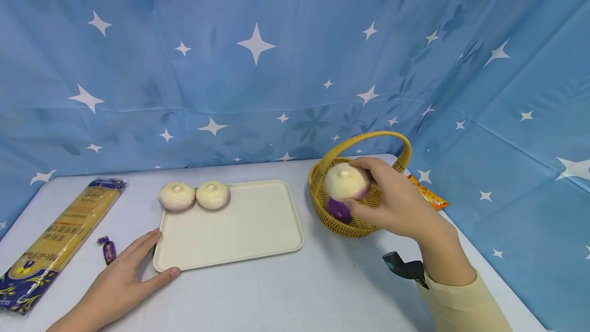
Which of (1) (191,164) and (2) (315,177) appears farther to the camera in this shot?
(1) (191,164)

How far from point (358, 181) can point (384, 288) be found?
0.875ft

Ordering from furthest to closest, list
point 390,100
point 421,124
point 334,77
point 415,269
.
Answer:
1. point 421,124
2. point 390,100
3. point 334,77
4. point 415,269

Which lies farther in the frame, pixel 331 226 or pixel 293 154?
pixel 293 154

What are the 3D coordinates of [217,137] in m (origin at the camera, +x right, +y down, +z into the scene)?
(-0.176, -0.075, 0.518)

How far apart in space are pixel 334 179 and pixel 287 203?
0.22m

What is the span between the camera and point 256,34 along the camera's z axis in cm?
35.6

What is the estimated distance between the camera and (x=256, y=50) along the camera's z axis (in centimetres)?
37.2

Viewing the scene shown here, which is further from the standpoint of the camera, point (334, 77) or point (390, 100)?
point (390, 100)

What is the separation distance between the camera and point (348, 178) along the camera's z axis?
34.8 cm

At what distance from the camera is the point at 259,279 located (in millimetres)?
417

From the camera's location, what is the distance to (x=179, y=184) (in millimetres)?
497

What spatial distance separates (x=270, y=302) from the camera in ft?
1.27

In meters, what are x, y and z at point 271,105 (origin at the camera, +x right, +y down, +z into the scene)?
(-0.042, -0.145, 0.465)

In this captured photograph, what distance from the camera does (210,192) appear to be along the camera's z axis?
500mm

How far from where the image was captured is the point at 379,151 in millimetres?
736

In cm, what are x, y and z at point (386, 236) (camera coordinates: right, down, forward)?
(22.8, 18.8, 52.0)

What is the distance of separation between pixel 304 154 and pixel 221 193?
27.5 centimetres

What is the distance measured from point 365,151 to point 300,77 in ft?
1.34

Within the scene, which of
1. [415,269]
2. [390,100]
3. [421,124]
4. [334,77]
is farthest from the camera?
[421,124]

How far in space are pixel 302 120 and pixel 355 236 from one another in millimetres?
332

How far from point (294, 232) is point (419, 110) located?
503mm

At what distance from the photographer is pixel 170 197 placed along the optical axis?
1.555 feet
